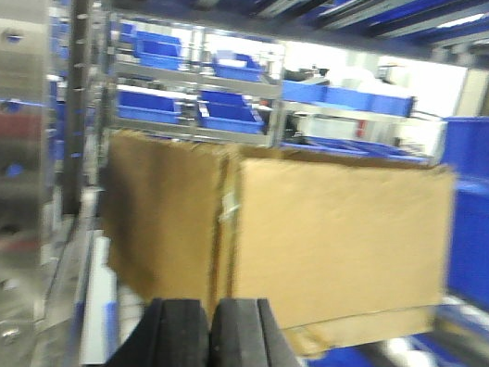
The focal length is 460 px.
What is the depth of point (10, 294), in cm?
37.0
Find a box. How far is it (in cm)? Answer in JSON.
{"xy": [323, 242], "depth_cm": 45.4}
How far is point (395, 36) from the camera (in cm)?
109.0
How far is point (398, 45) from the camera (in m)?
1.122
